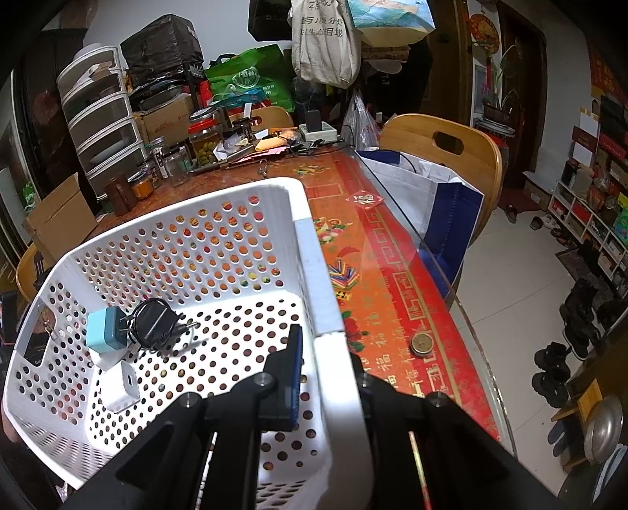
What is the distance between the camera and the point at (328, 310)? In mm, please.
From where the picture was taken, the point at (328, 310) is about 86 millimetres away.
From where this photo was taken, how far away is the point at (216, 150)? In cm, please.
The distance from the camera to the point at (216, 150) is 59.4 centimetres.
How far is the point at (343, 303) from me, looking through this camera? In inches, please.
The depth of the point at (343, 303) is 9.5 inches.
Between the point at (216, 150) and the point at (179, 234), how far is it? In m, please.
Taking depth into account, the point at (179, 234) and the point at (216, 150) are 0.536 metres apart.
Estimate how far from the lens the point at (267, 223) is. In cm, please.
The depth of the point at (267, 223) is 19.5 centimetres.
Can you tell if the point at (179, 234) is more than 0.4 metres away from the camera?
No
